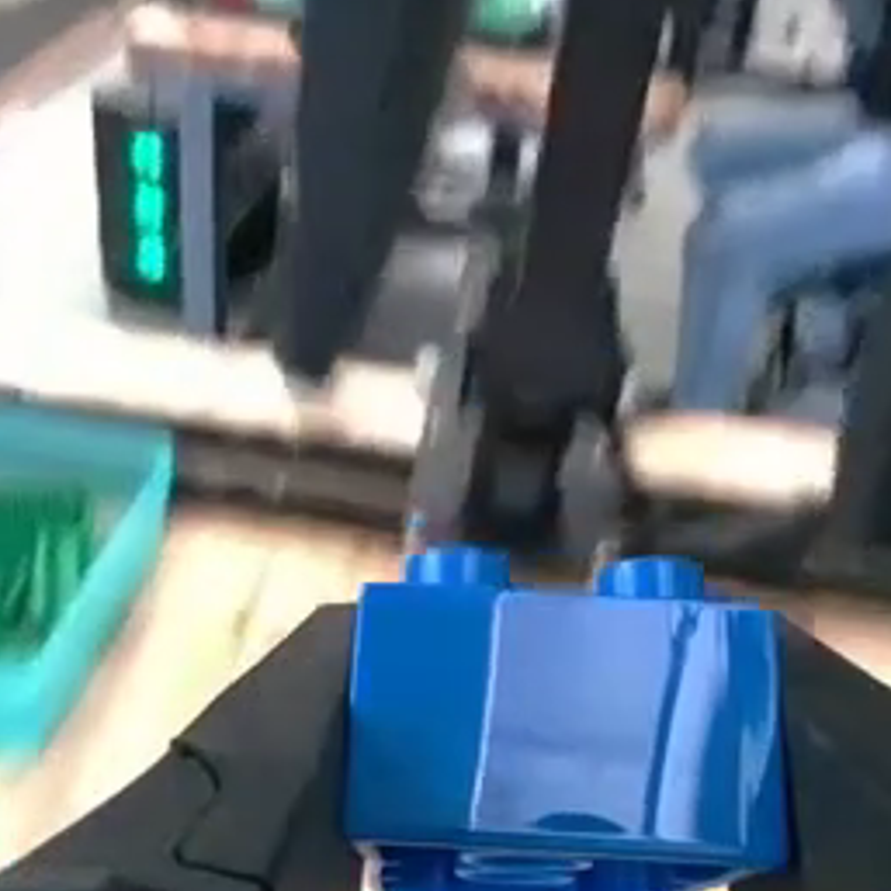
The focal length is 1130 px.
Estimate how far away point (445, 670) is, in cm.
8.4
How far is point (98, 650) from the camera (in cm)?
55.6
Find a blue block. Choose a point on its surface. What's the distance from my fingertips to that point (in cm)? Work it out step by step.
Where the fingertips would meet: at (538, 664), depth ≈ 11.0 cm
Blue block: at (570, 788), depth ≈ 8.1 cm
Ahead = object depth - fingertip depth = 8.1 - 11.0 = -2.9 cm
Right of the fingertips ≈ 0.0 cm
Down from the fingertips ≈ 0.4 cm
Total distance = √(ahead² + right² + down²) = √((-2.9)² + 0.0² + 0.4²) = 2.9 cm
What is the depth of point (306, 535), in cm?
66.4
